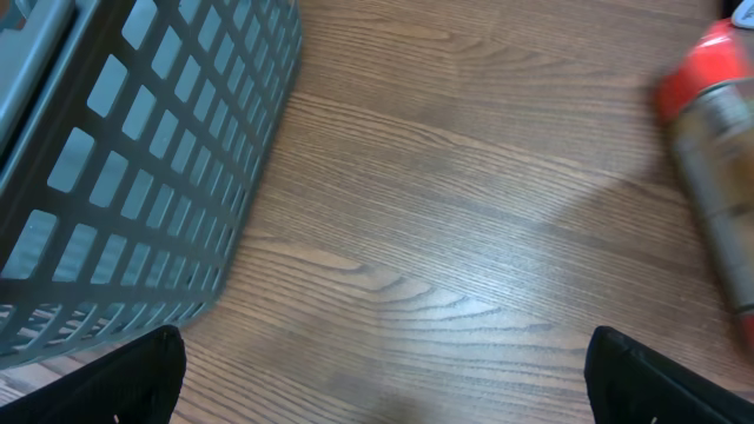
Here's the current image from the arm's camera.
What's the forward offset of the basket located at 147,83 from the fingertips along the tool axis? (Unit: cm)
approx. 12.2 centimeters
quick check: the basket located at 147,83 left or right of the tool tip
left
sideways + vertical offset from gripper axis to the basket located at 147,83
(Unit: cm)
left 11.2 centimeters, then up 4.8 centimeters
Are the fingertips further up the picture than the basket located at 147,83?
no
